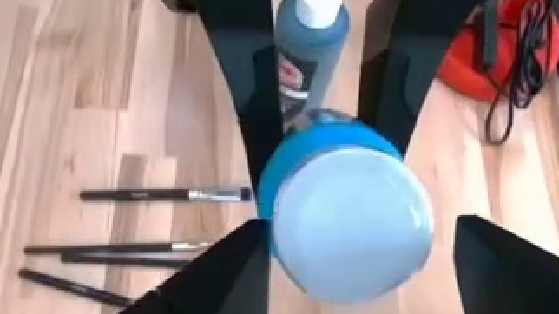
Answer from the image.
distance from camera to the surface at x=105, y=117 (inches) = 18.8
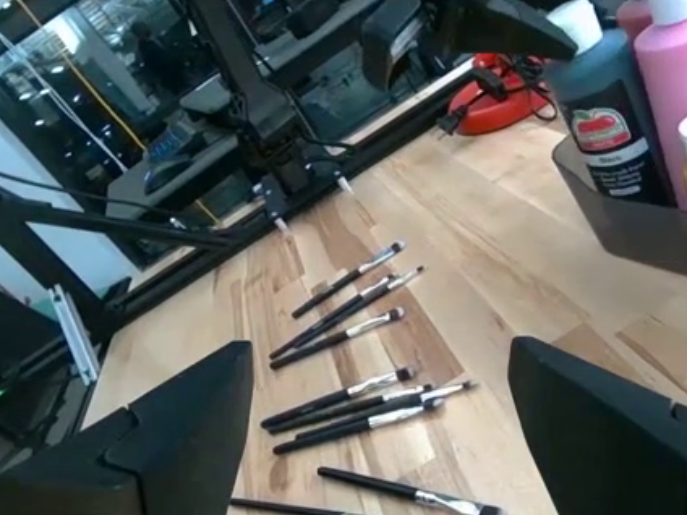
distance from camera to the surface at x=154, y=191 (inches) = 44.7
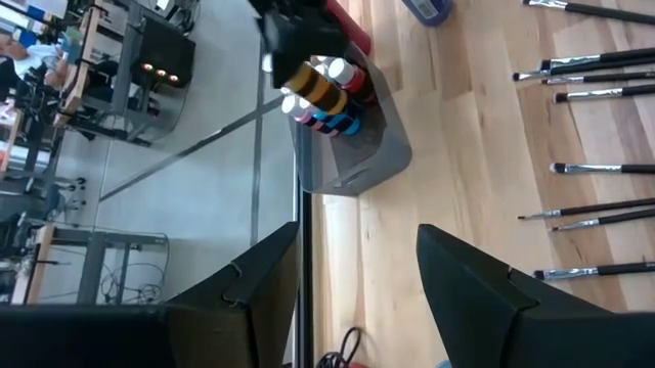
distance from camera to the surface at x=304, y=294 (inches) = 19.9
